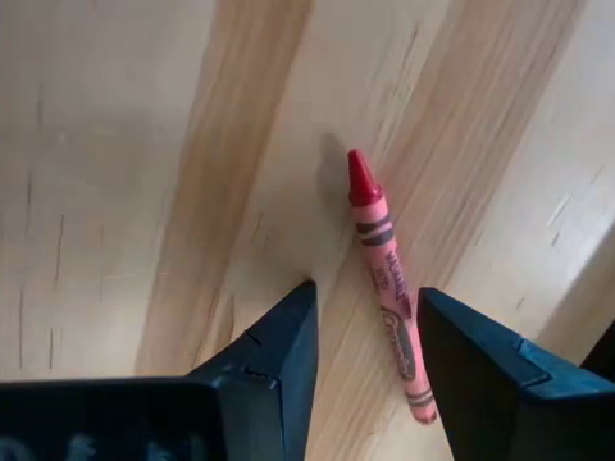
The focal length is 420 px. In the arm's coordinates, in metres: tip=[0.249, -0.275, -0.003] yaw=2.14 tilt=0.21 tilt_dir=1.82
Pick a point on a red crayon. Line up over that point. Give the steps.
Red crayon: pixel (388, 284)
Where the gripper would land: (379, 299)
Gap right in the picture ≈ 0.003 m
Gap up in the picture ≈ 0.004 m
Picture right, in the arm's axes = (cos(yaw), sin(yaw)) = (cos(2.14), sin(2.14)) = (-0.539, 0.842)
Picture up, in the arm's axes = (-sin(yaw), cos(yaw)) = (-0.842, -0.539)
Move = gap right × picture right + gap up × picture up = 0.003 × (-0.539, 0.842) + 0.004 × (-0.842, -0.539) = (-0.005, 0.000) m
Goal = tip + move = (0.249, -0.275) + (-0.005, 0.000) = (0.244, -0.275) m
Distance to move = √((-0.005)² + 0.000²) = 0.005 m
Lined up already (within 0.02 m)? 0.005 < 0.02, so yes
